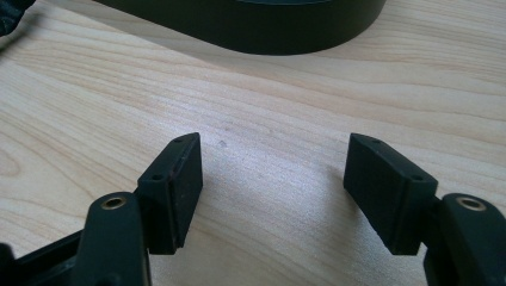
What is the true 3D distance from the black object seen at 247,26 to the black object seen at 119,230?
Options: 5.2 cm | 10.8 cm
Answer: 10.8 cm
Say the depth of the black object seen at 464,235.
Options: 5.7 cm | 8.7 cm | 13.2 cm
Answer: 5.7 cm
